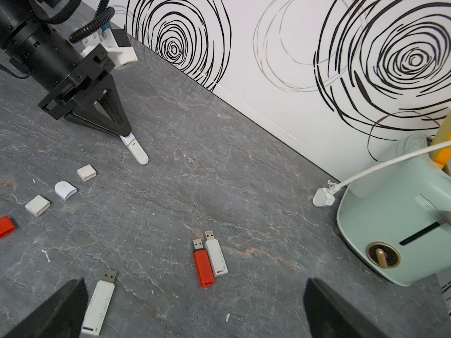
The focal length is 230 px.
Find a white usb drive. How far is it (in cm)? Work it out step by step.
Location: (136, 151)
Edges: (127, 137), (146, 164)
Size in the image = √((146 - 127)² + (164 - 137)²) = 33 px
Actual size ≈ 4.8 cm
Distance = focal length × actual size / size in the image = 230 × 4.8 / 33 = 33.5 cm
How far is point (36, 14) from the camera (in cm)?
23.9
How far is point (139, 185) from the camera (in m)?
0.327
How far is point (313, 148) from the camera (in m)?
0.555
